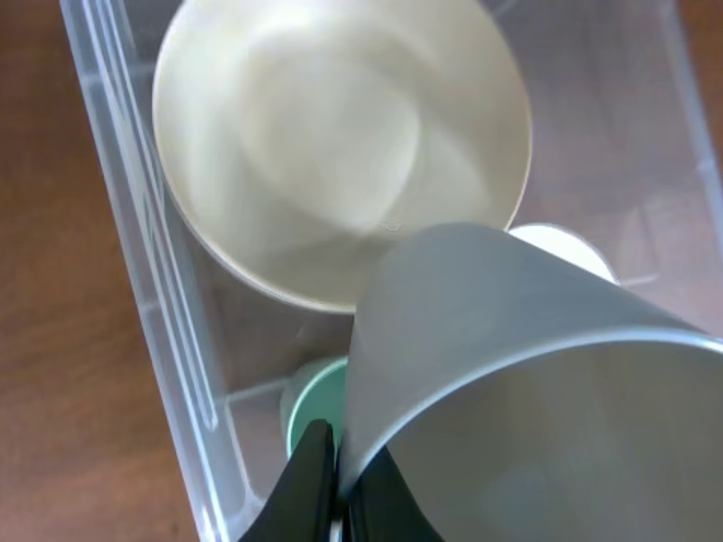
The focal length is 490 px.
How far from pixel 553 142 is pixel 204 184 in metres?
0.272

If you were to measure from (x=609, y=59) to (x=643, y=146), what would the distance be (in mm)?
78

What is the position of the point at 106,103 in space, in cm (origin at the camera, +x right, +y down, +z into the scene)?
(-15.3, -10.1, 28.7)

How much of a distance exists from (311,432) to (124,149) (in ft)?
0.864

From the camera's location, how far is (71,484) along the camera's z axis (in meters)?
0.268

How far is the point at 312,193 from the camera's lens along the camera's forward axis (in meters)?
0.303

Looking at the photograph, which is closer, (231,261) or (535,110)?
(231,261)

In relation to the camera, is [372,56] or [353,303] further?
[372,56]

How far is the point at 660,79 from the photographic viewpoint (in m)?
0.424

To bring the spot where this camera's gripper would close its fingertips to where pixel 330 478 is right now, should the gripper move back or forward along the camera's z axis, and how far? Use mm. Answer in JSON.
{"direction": "back", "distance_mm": 21}

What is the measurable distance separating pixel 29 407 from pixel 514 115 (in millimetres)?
320

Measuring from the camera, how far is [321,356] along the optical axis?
31.8 cm

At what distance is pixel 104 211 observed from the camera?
283 millimetres

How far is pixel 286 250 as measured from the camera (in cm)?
29.4

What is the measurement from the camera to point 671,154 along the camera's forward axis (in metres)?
0.422

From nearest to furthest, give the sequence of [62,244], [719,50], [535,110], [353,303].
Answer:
[353,303] → [62,244] → [535,110] → [719,50]

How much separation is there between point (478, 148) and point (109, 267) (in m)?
0.231

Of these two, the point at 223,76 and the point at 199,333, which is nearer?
the point at 223,76

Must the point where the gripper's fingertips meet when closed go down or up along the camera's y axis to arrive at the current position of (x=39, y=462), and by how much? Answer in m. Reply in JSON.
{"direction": "down", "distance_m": 0.073}

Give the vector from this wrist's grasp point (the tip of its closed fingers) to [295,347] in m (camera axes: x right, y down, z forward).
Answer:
(-0.038, 0.015, 0.217)

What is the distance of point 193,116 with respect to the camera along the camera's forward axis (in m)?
0.252

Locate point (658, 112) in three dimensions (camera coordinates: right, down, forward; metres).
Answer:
(0.253, -0.135, 0.421)

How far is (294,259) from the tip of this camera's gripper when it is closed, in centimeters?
20.5

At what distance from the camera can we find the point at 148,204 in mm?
291

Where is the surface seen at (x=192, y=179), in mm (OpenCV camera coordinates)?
(-86, -46, 246)

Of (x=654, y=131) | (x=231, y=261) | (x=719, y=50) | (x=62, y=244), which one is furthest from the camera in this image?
(x=719, y=50)

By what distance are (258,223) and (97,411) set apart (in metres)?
0.142
